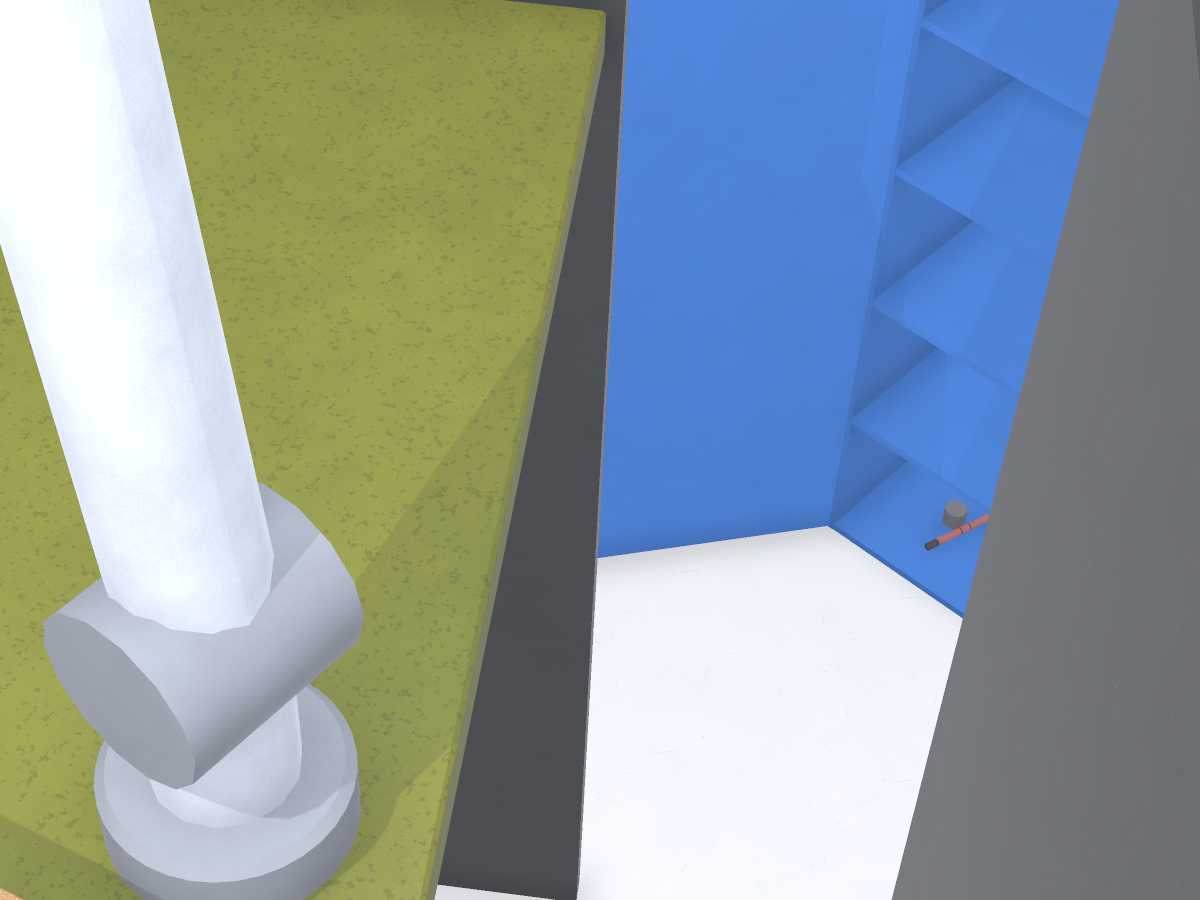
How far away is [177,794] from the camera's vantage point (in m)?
0.766

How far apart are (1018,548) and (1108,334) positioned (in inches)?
9.94

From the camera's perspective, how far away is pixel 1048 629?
1136mm

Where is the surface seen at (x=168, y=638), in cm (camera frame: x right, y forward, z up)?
(-13.5, 69.6, -5.9)

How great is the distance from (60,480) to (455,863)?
3.050 ft

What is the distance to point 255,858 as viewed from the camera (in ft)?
2.521

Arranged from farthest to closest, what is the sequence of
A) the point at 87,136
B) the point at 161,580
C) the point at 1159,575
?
the point at 1159,575 → the point at 161,580 → the point at 87,136

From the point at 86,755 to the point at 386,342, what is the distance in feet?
0.805

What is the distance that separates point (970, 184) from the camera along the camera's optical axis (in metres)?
1.761

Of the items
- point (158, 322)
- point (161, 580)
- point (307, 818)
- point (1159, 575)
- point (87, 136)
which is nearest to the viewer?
point (87, 136)

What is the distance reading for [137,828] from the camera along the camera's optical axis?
775 millimetres

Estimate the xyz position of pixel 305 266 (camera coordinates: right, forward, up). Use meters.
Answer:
(-0.136, 1.023, 0.085)

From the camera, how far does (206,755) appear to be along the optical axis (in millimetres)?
707

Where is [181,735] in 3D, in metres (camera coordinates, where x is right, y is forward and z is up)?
(-0.131, 0.697, -0.090)

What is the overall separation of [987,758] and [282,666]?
0.688 metres

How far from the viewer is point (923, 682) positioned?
1.980 meters

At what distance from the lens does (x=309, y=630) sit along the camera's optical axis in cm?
72.5

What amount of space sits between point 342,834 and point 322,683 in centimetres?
8.5

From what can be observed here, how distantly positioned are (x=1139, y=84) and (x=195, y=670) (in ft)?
1.889

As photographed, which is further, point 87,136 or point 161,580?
point 161,580

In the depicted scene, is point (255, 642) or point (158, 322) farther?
point (255, 642)

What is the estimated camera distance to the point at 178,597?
68.8 cm
